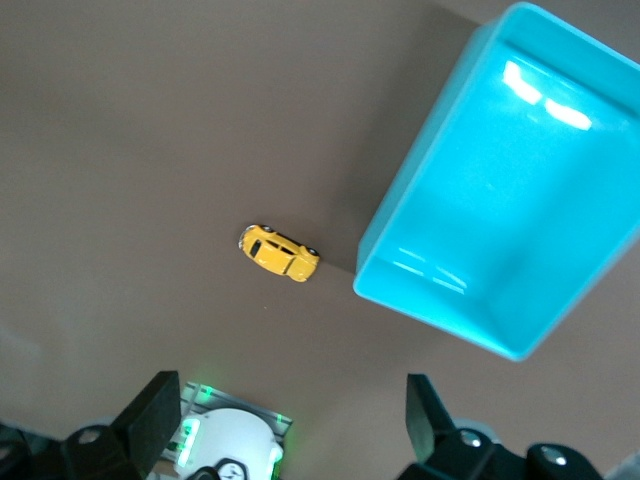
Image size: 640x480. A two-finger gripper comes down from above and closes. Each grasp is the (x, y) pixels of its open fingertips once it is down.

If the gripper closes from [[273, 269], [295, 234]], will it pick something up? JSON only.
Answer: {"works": true}

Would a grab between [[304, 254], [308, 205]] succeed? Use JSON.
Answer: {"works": false, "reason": "finger_hits_object"}

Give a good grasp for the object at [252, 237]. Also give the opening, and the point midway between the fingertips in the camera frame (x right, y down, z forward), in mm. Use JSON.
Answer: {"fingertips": [[287, 232], [289, 278]], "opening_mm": 71, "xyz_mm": [-46, 20, 535]}

